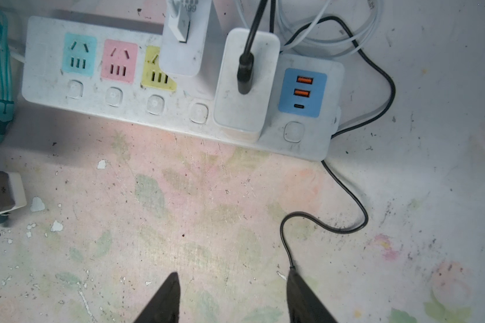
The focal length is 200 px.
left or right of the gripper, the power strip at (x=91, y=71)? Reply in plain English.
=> Should be left.
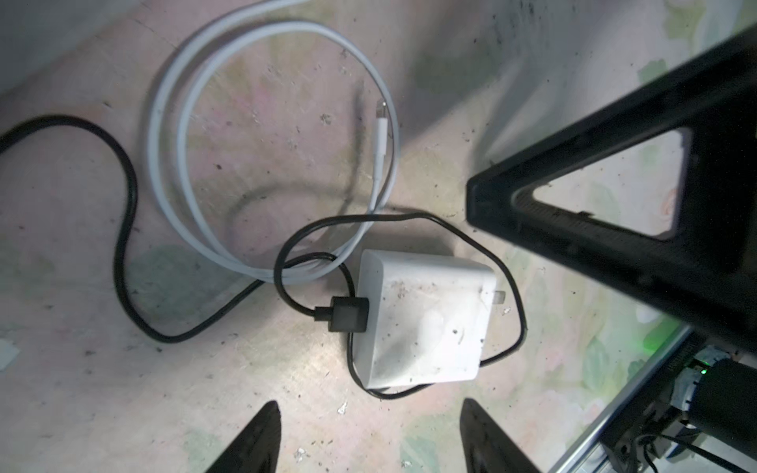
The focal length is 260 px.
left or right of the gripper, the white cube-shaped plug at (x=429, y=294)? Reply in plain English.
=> Should be right.
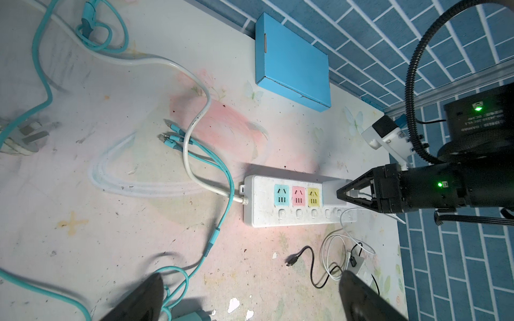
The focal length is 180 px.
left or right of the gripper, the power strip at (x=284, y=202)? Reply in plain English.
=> Should be right.
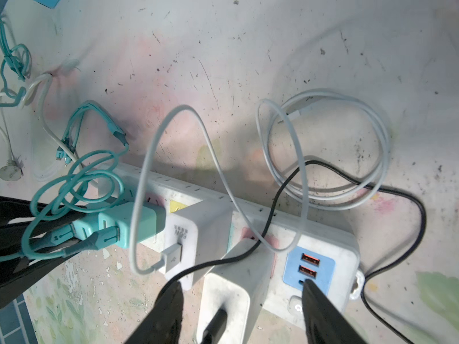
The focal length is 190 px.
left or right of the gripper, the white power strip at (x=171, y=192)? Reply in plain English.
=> Should be left.
